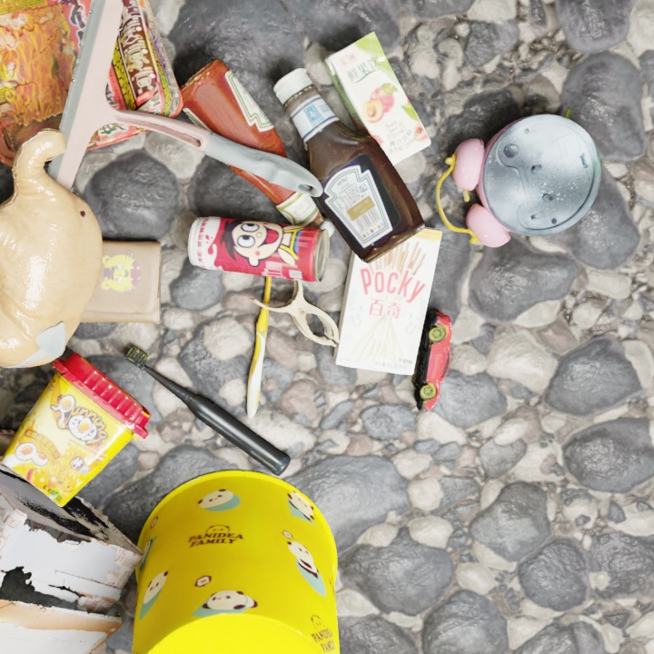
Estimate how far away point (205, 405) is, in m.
0.881
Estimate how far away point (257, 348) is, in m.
0.871
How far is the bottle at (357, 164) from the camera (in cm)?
80.8
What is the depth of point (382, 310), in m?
0.858
